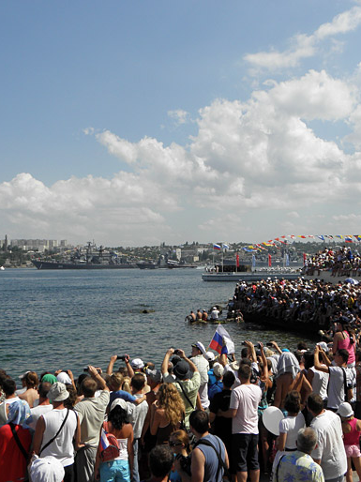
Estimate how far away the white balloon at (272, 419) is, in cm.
512.5
